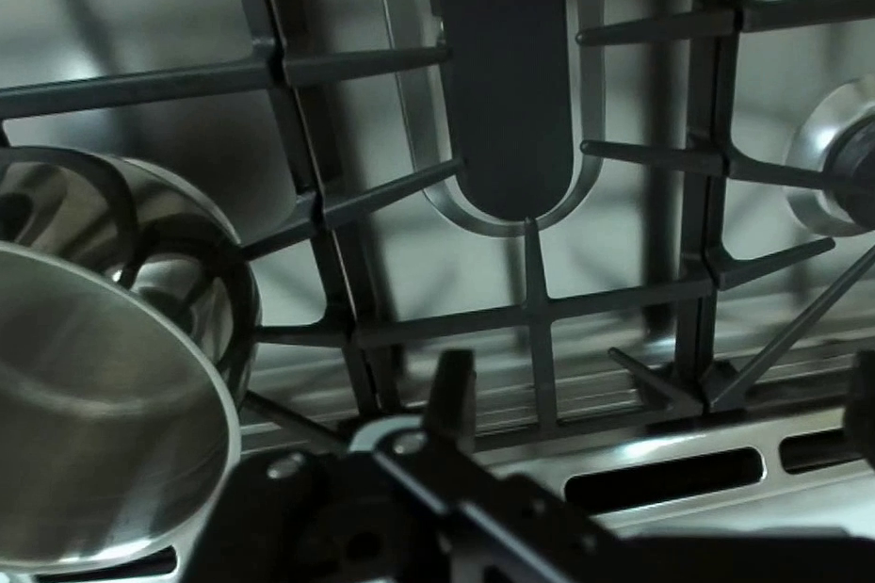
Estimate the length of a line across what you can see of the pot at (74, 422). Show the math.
Actual size ≈ 18.4 cm
Edges: (89, 153), (89, 569)
Size in the image = 569 - 153 = 416 px
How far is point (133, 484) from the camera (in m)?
0.337
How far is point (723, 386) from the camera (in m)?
0.464
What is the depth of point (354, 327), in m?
0.400
